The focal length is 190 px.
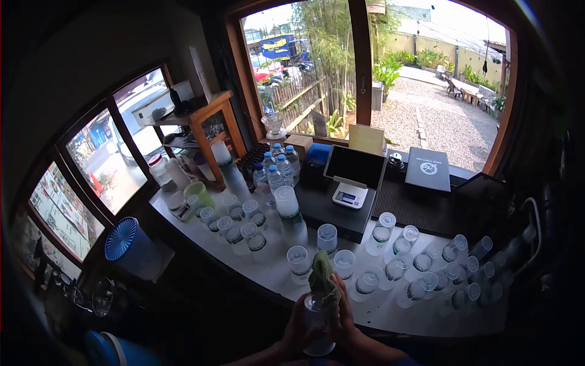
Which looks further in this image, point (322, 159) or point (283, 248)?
point (322, 159)

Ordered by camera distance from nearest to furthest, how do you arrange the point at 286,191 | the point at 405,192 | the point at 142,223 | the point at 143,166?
1. the point at 286,191
2. the point at 405,192
3. the point at 142,223
4. the point at 143,166

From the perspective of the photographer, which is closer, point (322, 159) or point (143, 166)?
point (322, 159)

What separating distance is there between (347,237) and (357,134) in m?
0.428

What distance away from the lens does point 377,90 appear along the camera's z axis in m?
3.583

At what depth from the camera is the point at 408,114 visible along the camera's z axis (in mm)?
3674

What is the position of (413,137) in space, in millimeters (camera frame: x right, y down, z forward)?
(2332, -760, 2935)

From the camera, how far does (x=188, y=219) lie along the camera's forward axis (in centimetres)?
85.4

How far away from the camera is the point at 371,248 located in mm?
623

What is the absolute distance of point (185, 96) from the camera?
3.262 feet

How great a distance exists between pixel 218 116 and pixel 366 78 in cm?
78.8

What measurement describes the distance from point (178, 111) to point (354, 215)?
0.950 m

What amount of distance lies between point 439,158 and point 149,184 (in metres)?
1.893

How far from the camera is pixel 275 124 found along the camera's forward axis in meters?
0.917

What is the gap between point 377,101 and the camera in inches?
150.08

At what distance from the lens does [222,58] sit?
0.794 metres

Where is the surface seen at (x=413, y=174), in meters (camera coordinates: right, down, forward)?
(0.583, -0.017, 0.751)

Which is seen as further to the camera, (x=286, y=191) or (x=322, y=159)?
(x=322, y=159)

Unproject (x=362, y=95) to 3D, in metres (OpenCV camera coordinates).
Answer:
(0.333, -0.383, 0.761)

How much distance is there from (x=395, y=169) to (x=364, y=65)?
51.2 cm

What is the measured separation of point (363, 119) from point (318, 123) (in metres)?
0.314

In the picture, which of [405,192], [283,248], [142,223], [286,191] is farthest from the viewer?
[142,223]

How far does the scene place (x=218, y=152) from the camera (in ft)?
2.301
